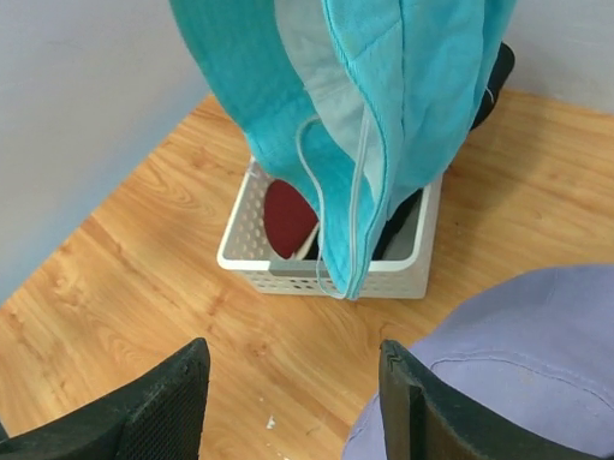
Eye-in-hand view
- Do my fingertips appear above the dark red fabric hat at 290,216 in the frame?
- No.
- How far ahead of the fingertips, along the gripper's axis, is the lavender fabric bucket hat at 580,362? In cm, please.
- About 3.1 centimeters.
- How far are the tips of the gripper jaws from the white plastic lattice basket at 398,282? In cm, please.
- About 35.1 centimeters.
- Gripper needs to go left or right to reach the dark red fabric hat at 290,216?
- Left.
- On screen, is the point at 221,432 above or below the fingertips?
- Below.
